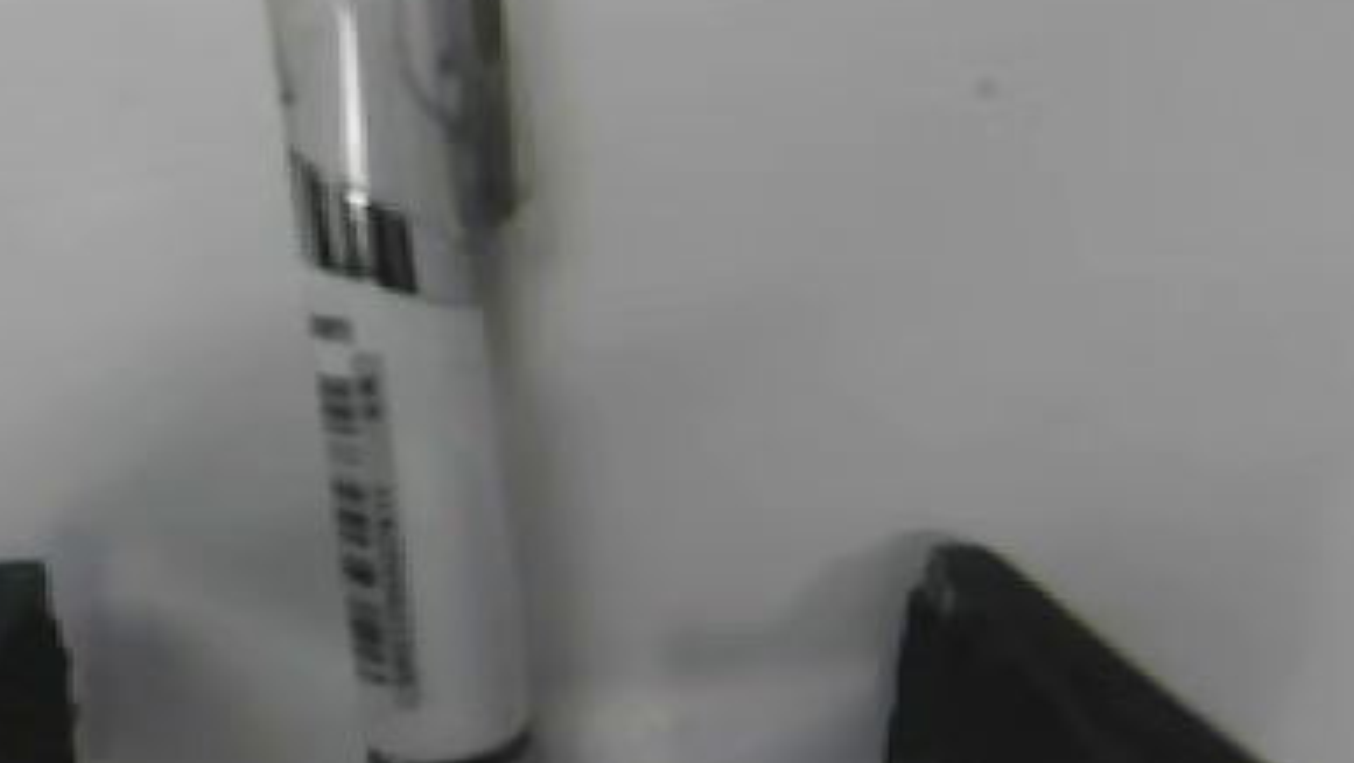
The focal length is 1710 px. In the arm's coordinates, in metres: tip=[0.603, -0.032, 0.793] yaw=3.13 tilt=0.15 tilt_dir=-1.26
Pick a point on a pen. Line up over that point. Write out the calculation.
Pen: pixel (397, 351)
Where the gripper would land: (473, 606)
Offset right in the picture ≈ -0.004 m
Offset up in the picture ≈ 0.021 m
Picture right, in the arm's axes = (cos(yaw), sin(yaw)) = (cos(3.13), sin(3.13)) = (-1.000, 0.012)
Picture up, in the arm's axes = (-sin(yaw), cos(yaw)) = (-0.012, -1.000)
Move = offset right × picture right + offset up × picture up = -0.004 × (-1.000, 0.012) + 0.021 × (-0.012, -1.000) = (0.004, -0.021) m
New position = tip + move = (0.603, -0.032) + (0.004, -0.021) = (0.607, -0.053) m
Length of the move = √(0.004² + (-0.021)²) = 0.021 m
Lined up before moving (within 0.02 m)? 0.021 ≥ 0.02, so no
